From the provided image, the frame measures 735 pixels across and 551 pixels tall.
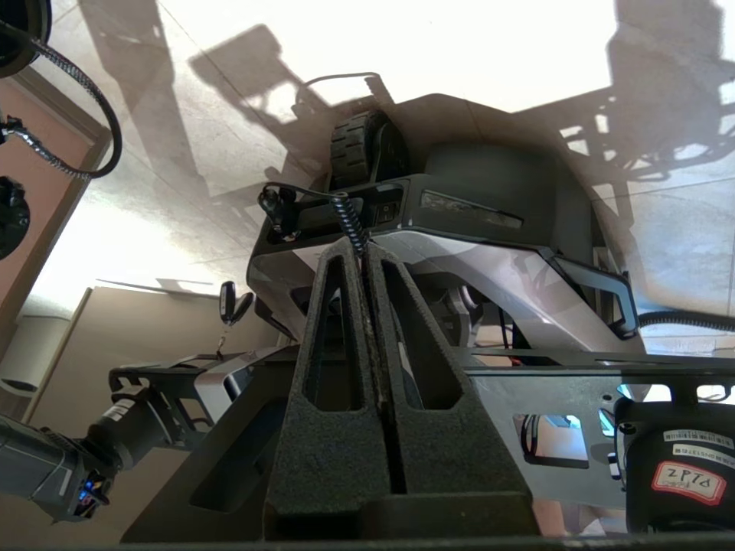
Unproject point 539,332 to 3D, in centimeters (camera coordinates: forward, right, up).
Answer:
(70.0, 23.2, -7.8)

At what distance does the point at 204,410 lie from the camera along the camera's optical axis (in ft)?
2.155

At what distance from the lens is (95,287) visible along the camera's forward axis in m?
1.487

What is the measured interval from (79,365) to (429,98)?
3.983 ft

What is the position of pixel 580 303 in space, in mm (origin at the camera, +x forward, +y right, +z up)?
(645, 264, -35)

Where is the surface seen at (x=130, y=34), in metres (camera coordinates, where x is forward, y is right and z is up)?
(0.683, -0.341, 0.347)

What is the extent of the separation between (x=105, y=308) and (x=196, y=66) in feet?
3.234

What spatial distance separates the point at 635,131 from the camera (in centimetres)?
69.0

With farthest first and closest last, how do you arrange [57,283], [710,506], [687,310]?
[57,283]
[687,310]
[710,506]

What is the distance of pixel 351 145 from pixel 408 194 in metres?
0.145

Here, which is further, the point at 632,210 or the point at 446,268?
the point at 632,210

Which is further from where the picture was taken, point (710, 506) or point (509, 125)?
point (509, 125)

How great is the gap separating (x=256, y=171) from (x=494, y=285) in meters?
0.498

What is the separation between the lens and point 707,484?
0.330 m

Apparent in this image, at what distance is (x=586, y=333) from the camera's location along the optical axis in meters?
0.693

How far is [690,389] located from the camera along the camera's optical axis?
1.241 feet

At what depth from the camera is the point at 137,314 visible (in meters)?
1.404

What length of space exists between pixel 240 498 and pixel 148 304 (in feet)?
3.657

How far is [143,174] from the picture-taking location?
965 millimetres

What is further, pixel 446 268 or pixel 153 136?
pixel 153 136

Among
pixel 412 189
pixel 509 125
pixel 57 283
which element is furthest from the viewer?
pixel 57 283

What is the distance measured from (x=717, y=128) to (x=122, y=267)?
1370 millimetres

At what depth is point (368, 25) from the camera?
2.019ft
